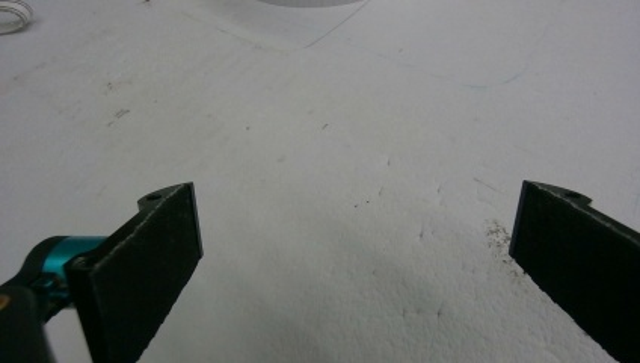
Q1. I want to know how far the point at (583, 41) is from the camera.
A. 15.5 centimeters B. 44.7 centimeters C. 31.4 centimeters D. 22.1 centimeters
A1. D.

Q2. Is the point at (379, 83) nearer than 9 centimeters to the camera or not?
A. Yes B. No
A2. B.

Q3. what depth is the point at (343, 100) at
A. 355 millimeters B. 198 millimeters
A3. B.

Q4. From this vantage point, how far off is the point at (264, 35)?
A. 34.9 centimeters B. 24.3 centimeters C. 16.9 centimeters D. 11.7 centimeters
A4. B.

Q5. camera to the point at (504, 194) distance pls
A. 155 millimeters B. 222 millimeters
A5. A.

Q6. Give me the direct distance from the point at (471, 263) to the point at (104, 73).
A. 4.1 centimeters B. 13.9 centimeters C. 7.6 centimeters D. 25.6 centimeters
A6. D.

